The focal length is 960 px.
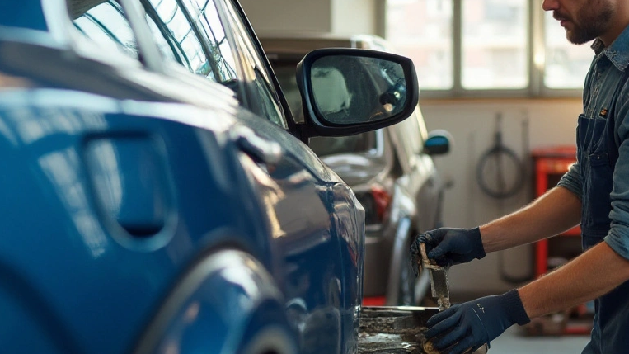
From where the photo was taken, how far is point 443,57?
9.31m

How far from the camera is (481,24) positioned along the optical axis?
9.28 m

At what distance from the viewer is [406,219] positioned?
4.71 metres

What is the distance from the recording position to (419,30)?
939 centimetres

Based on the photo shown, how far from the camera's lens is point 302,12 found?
8.81 m

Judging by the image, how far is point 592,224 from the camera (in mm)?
2063

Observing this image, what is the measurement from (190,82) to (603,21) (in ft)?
4.01

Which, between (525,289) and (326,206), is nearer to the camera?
(326,206)

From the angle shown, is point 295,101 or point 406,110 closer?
point 406,110

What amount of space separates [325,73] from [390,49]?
13.7 ft

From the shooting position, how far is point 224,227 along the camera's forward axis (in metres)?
0.90

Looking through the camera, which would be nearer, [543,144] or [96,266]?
[96,266]

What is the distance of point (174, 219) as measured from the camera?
789 mm

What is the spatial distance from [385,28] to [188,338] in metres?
8.81

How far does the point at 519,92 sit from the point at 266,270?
8368 mm

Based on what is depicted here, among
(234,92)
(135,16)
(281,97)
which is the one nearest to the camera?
(135,16)

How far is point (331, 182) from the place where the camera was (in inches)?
64.5

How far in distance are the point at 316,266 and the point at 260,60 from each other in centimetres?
68

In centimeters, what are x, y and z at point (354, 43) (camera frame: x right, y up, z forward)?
(20, 67, 484)

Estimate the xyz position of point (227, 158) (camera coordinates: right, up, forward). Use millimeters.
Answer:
(-85, 18, 963)

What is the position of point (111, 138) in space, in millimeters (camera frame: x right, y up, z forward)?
(-148, 28, 720)

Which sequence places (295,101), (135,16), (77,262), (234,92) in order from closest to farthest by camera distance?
(77,262)
(135,16)
(234,92)
(295,101)

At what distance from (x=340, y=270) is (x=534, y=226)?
1.00 metres
